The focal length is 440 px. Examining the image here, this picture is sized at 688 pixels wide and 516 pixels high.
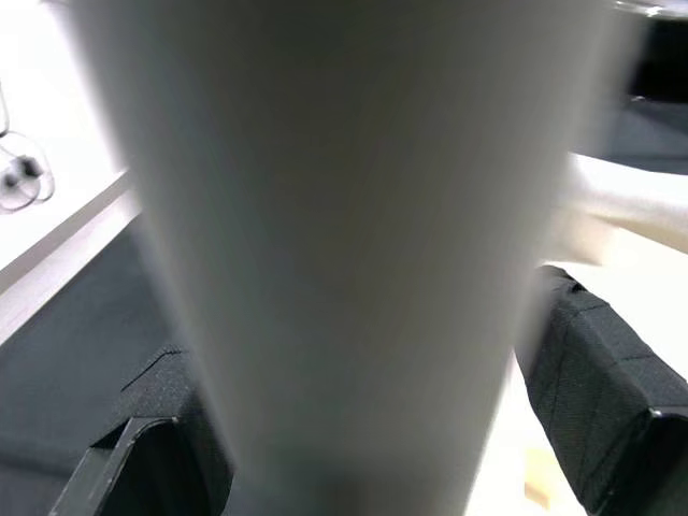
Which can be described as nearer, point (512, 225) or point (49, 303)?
point (512, 225)

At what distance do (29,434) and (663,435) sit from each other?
0.27 metres

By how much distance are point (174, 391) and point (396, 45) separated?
0.06 meters

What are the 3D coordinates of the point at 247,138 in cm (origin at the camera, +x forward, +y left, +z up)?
(4.0, 0.9, 1.0)

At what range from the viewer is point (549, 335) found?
3.06 inches

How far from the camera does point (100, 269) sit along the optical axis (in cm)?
32.7

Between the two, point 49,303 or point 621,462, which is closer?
point 621,462

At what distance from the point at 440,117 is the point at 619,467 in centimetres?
5.9

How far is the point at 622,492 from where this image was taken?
0.06 m

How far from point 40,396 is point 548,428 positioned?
269 mm

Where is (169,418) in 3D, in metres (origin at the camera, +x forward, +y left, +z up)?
(0.062, 0.025, -0.025)

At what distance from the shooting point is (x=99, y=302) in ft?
0.98

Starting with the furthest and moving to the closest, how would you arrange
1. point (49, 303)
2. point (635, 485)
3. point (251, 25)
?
point (49, 303) → point (635, 485) → point (251, 25)

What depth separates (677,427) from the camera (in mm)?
56

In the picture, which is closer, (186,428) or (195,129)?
(195,129)

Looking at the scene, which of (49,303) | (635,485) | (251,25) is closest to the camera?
(251,25)

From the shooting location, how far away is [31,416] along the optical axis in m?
0.23

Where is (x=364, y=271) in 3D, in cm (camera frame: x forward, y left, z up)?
(4.5, -0.2, -0.2)

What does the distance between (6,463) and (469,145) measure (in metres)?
0.27

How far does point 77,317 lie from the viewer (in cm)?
28.7

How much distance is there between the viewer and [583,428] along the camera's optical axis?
2.75 inches

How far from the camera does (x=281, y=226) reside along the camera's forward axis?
0.04 metres
